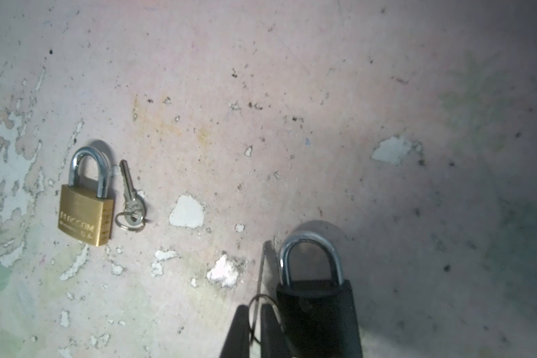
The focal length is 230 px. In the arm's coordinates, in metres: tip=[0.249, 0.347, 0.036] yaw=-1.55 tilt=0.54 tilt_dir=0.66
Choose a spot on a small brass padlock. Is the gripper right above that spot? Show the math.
Small brass padlock: at (85, 207)
Going straight down, the gripper lands at: (263, 292)
Offset right in the image ~ -0.103 m
Offset up in the image ~ 0.037 m
Image right, in the arm's axes = (cos(yaw), sin(yaw)) = (cos(-1.55), sin(-1.55)) = (0.021, -1.000)
Image up, in the arm's axes = (-sin(yaw), cos(yaw)) = (1.000, 0.021)
Move = offset right * image right + offset up * image up = -0.103 * (0.021, -1.000) + 0.037 * (1.000, 0.021) = (0.035, 0.104) m
Goal = tip + move = (0.249, 0.347) + (0.035, 0.104) = (0.284, 0.451) m
Length of the move = sqrt(0.035**2 + 0.104**2) = 0.110 m
Lined up (within 0.02 m)? 0.110 >= 0.02, so no
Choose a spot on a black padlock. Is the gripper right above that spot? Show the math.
Black padlock: at (314, 304)
Going straight down, the gripper lands at: (263, 292)
Offset right in the image ~ 0.025 m
Offset up in the image ~ 0.004 m
Image right, in the arm's axes = (cos(yaw), sin(yaw)) = (cos(-1.55), sin(-1.55)) = (0.021, -1.000)
Image up, in the arm's axes = (-sin(yaw), cos(yaw)) = (1.000, 0.021)
Move = offset right * image right + offset up * image up = 0.025 * (0.021, -1.000) + 0.004 * (1.000, 0.021) = (0.005, -0.025) m
Goal = tip + move = (0.249, 0.347) + (0.005, -0.025) = (0.254, 0.322) m
Length of the move = sqrt(0.005**2 + (-0.025)**2) = 0.025 m
Lined up (within 0.02 m)? 0.025 >= 0.02, so no
